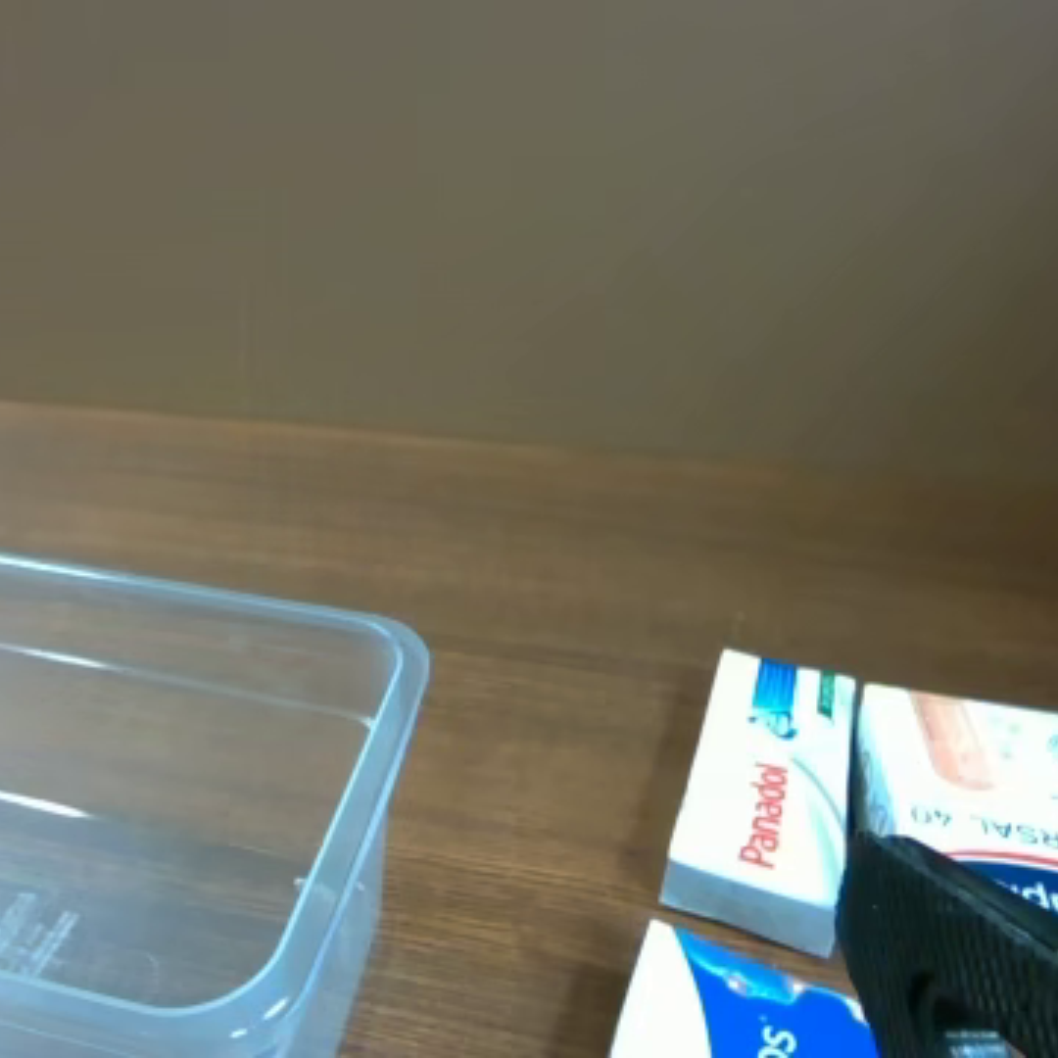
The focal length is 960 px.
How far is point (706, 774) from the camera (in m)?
0.320
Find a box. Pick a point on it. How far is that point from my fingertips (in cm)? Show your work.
Where the fingertips would meet: pixel (406, 876), depth ≈ 9.5 cm
Box: pixel (759, 836), depth ≈ 29.5 cm
Forward = object depth − fingertip depth = 29.5 − 9.5 = 20.0 cm
Right of the fingertips ≈ 10.9 cm
Down from the fingertips ≈ 6.1 cm
Distance = √(forward² + right² + down²) = √(20.0² + 10.9² + 6.1²) = 23.6 cm
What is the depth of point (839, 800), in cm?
30.7
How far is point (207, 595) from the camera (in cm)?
27.5
